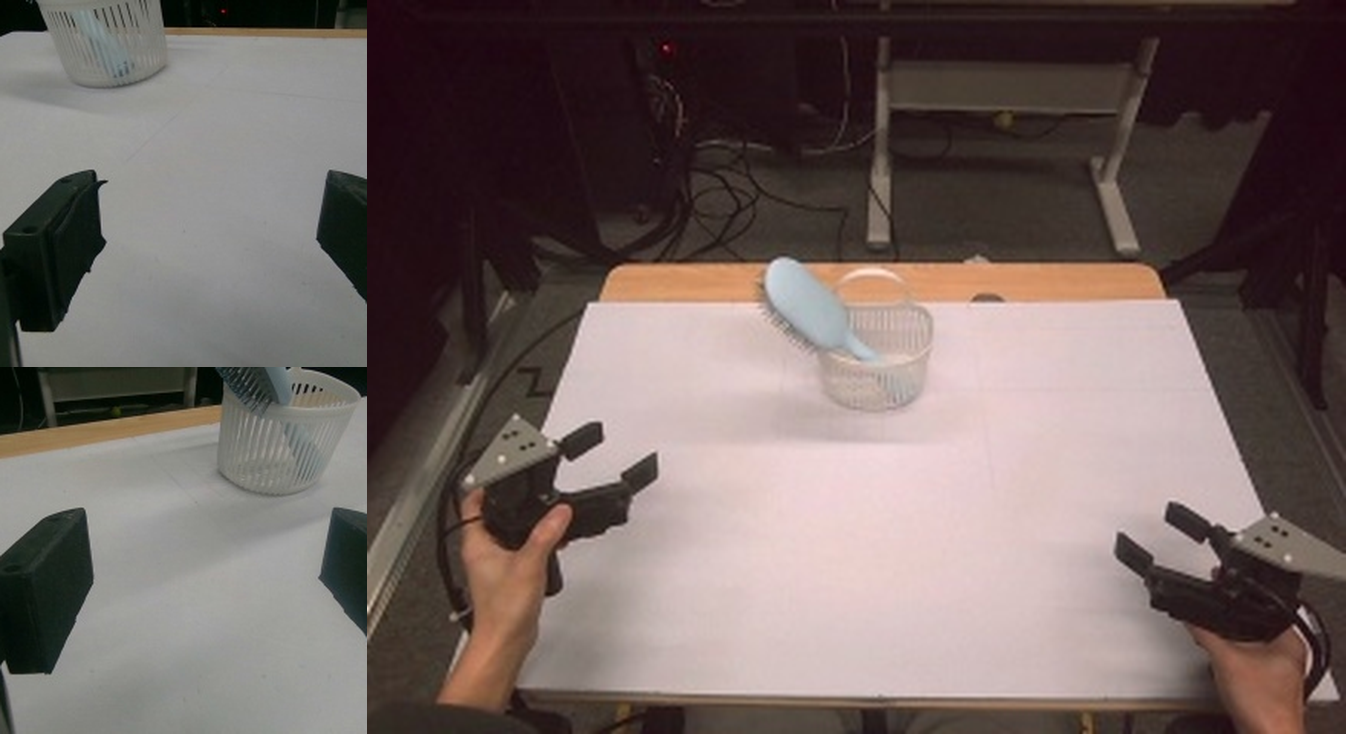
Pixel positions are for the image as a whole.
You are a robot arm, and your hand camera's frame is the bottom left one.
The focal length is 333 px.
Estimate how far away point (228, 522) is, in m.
0.312
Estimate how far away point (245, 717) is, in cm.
18.6
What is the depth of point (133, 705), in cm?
18.4
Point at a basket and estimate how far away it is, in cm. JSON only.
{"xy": [286, 437], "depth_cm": 30.0}
